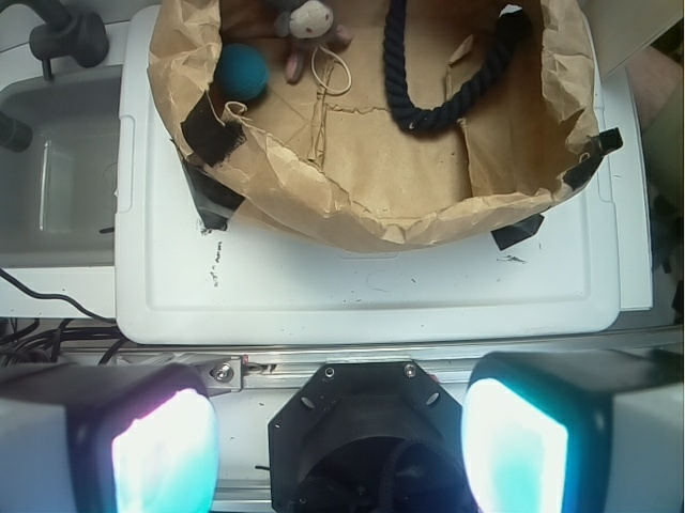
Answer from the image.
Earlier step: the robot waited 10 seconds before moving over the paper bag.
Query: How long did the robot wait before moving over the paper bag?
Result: 10 seconds
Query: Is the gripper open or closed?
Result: The gripper is open.
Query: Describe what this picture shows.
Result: A brown paper bag holding a ball, a plush toy and a dark rope sits on a white plastic surface beside a grey sink, with the gripper in the foreground.
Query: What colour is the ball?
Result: Teal blue
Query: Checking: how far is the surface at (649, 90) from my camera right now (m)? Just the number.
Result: 0.291
